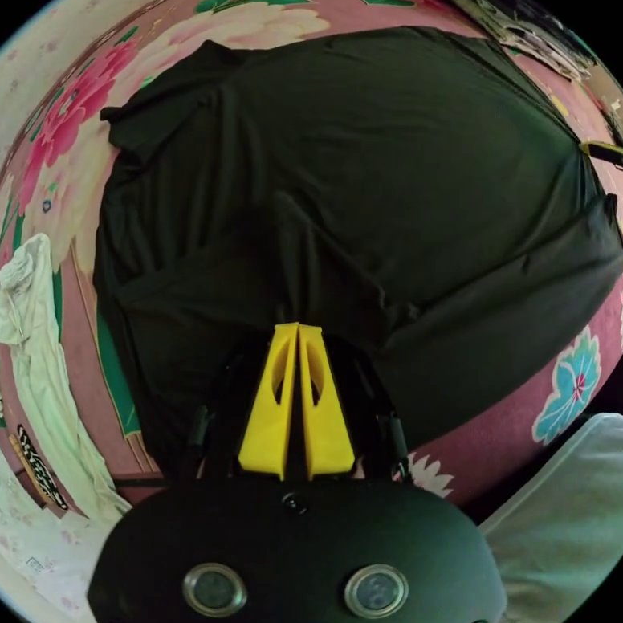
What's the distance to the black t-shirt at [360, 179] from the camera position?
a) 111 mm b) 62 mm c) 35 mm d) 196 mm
d)

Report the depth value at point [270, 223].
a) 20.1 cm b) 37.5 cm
a)

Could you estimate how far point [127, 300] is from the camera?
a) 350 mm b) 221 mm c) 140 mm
b)

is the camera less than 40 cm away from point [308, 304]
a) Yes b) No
a)

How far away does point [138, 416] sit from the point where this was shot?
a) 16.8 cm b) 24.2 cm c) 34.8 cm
b)

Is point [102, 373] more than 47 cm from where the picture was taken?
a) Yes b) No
b)

